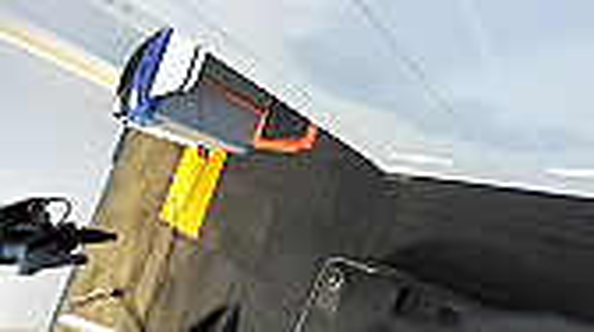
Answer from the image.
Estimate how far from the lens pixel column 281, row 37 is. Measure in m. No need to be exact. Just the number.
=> 0.51
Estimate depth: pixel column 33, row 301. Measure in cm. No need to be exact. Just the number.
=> 182
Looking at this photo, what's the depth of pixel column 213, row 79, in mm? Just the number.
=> 1632
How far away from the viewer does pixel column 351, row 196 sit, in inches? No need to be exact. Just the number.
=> 50
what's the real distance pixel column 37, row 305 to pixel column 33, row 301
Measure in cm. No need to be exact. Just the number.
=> 3
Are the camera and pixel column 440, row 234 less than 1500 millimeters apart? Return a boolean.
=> True
